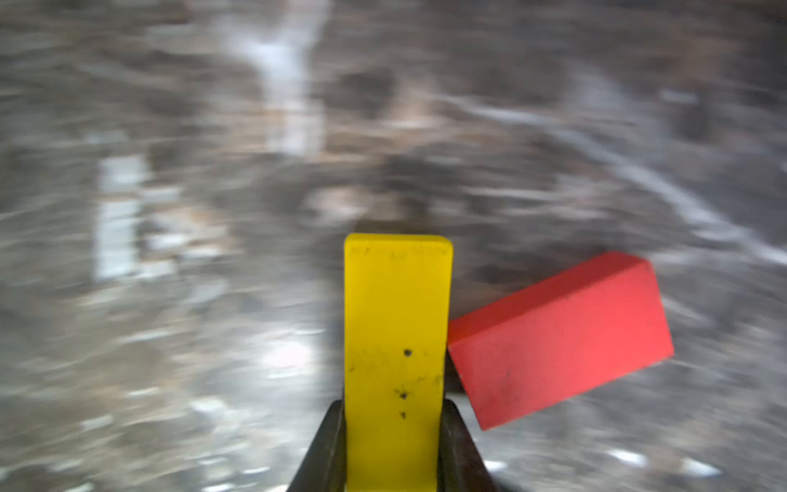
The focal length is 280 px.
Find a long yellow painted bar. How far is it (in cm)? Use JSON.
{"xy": [397, 269], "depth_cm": 7.3}
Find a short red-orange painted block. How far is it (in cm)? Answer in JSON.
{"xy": [580, 329], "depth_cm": 7.7}
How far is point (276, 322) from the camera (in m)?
0.094
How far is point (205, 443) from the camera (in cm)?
10.3
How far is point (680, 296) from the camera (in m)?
0.093
